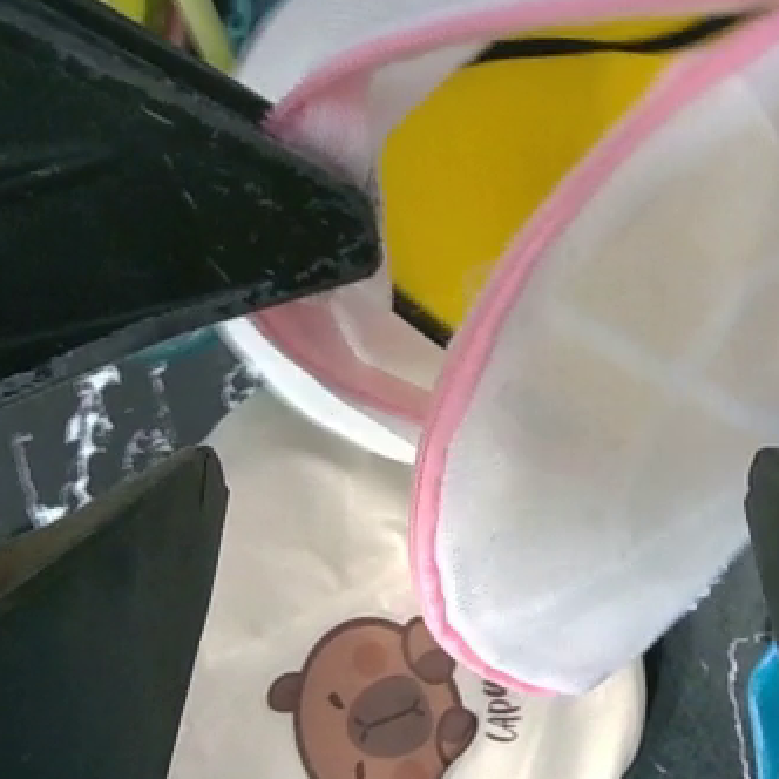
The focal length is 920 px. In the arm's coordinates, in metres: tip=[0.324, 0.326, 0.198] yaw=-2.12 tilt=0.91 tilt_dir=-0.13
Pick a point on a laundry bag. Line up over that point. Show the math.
Laundry bag: at (665, 170)
Where the gripper would land: (479, 469)
Gap right in the image ~ 0.028 m
Gap up in the image ~ 0.048 m
Image right, in the arm's axes = (cos(yaw), sin(yaw)) = (cos(-2.12), sin(-2.12)) = (-0.522, -0.853)
Image up, in the arm's axes = (-sin(yaw), cos(yaw)) = (0.853, -0.522)
Move = gap right * image right + gap up * image up = 0.028 * (-0.522, -0.853) + 0.048 * (0.853, -0.522) = (0.026, -0.049) m
Goal = tip + move = (0.324, 0.326) + (0.026, -0.049) = (0.350, 0.277) m
Length of the move = sqrt(0.026**2 + (-0.049)**2) = 0.055 m
Lined up before moving (within 0.02 m)? 0.055 >= 0.02, so no
